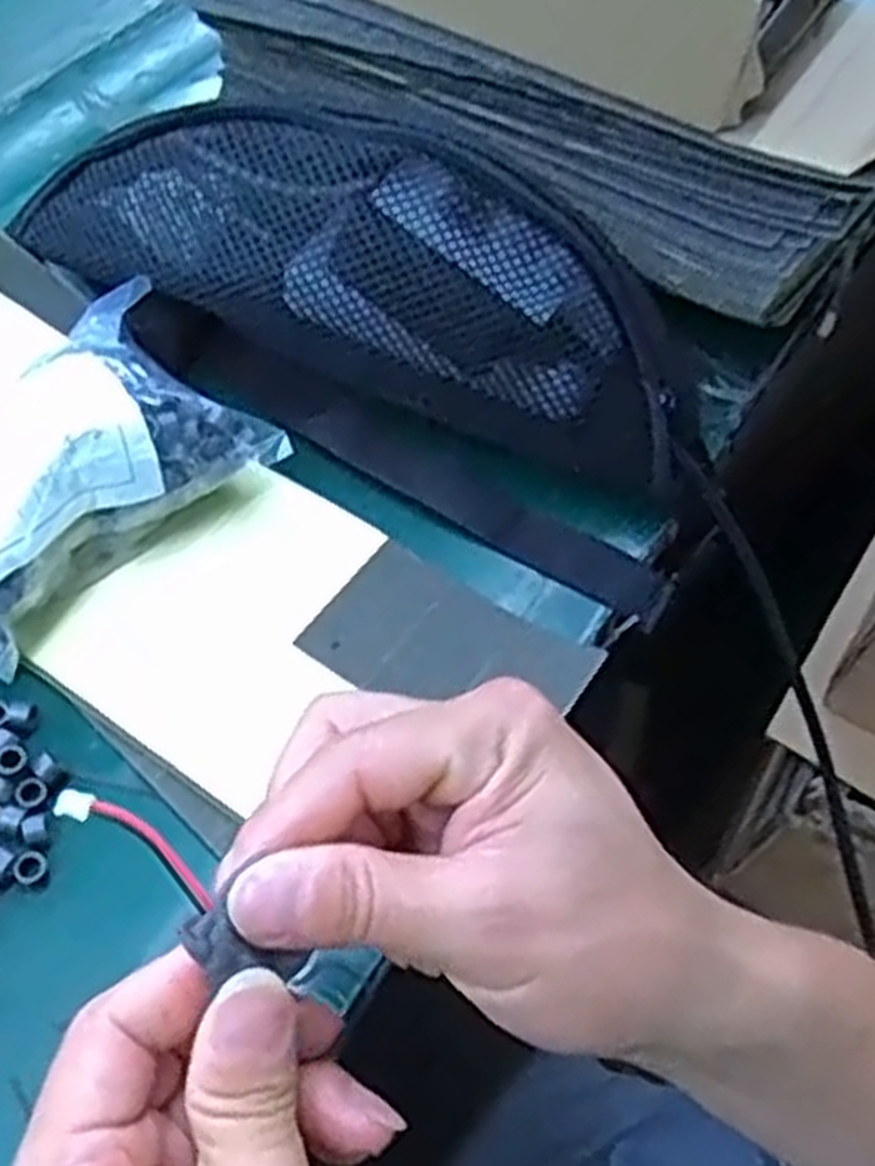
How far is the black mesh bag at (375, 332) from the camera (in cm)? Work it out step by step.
Edge pixels: (10, 224), (664, 589)
Actual size ≈ 29.3 cm
Apparent size = √((664 − 10)² + (589 − 224)²) = 749 px
Focal length ≈ 1150 px
Distance from the camera = focal length × actual size / apparent size = 1150 × 29.3 / 749 = 45.0 cm
